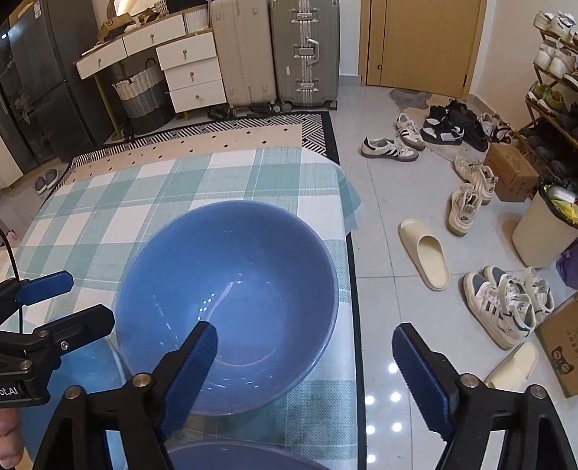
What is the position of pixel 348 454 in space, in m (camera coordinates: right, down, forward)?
(0.044, 0.169, 0.150)

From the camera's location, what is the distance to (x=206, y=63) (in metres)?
1.16

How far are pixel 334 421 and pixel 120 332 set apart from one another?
176 millimetres

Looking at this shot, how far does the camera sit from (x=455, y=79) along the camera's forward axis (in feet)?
4.87

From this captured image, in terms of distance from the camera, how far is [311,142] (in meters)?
1.16

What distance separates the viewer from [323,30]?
1.00 meters

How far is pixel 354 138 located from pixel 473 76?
138.7cm

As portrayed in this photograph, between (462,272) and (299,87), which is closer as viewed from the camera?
(462,272)

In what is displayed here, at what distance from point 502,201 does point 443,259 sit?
531 millimetres

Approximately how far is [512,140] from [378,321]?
50.09 inches

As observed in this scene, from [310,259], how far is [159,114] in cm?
170.6

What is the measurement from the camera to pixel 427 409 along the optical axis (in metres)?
0.07

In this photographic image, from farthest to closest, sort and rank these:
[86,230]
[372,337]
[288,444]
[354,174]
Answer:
1. [354,174]
2. [372,337]
3. [86,230]
4. [288,444]

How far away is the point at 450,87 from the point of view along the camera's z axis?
5.097 feet

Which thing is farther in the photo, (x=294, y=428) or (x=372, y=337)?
(x=372, y=337)

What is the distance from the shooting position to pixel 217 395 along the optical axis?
0.15 meters

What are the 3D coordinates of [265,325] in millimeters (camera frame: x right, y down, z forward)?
(-19, 73, 208)

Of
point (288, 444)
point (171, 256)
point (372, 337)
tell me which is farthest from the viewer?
point (372, 337)

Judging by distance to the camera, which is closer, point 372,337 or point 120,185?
point 120,185

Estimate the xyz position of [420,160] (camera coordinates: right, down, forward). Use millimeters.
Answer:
(573, -340, 1046)

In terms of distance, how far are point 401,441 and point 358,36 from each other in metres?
2.07

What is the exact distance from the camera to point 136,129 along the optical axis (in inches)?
57.31

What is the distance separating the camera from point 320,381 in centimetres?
19.2
